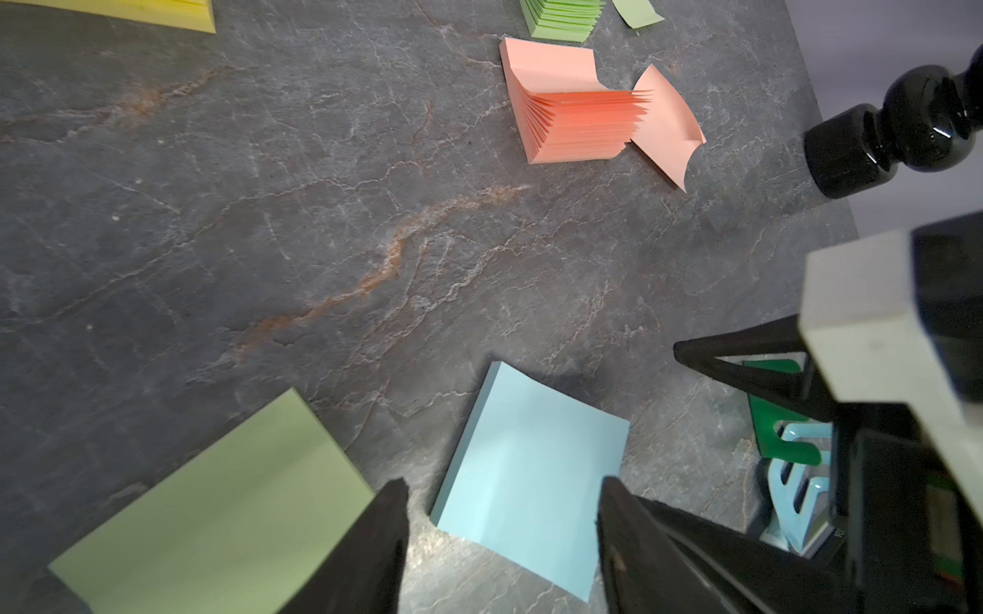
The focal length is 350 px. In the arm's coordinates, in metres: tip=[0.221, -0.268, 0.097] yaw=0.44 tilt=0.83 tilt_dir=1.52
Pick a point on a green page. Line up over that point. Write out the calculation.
Green page: pixel (227, 535)
Going straight down, the gripper lands at: (419, 453)
Offset right in the image ≈ -0.070 m
Offset up in the image ≈ -0.020 m
Image right, in the arm's axes = (cos(yaw), sin(yaw)) = (cos(0.44), sin(0.44)) = (0.905, 0.426)
Image up, in the arm's axes = (-sin(yaw), cos(yaw)) = (-0.426, 0.905)
Move = offset right × image right + offset up × image up = -0.070 × (0.905, 0.426) + (-0.020) × (-0.426, 0.905) = (-0.055, -0.048) m
Goal = tip + move = (0.221, -0.268) + (-0.055, -0.048) = (0.166, -0.316) m
Length of the move = √((-0.055)² + (-0.048)²) = 0.073 m
Already lined up (within 0.02 m)? 0.073 ≥ 0.02, so no
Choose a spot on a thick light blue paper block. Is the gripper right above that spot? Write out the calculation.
Thick light blue paper block: pixel (540, 448)
Going straight down, the gripper lands at: (419, 453)
Offset right in the image ≈ 0.055 m
Offset up in the image ≈ 0.000 m
Image right, in the arm's axes = (cos(yaw), sin(yaw)) = (cos(0.44), sin(0.44)) = (0.905, 0.426)
Image up, in the arm's axes = (-sin(yaw), cos(yaw)) = (-0.426, 0.905)
Move = offset right × image right + offset up × image up = 0.055 × (0.905, 0.426) + 0.000 × (-0.426, 0.905) = (0.050, 0.023) m
Goal = tip + move = (0.221, -0.268) + (0.050, 0.023) = (0.271, -0.245) m
Length of the move = √(0.050² + 0.023²) = 0.055 m
Lined up (within 0.02 m)? 0.055 ≥ 0.02, so no
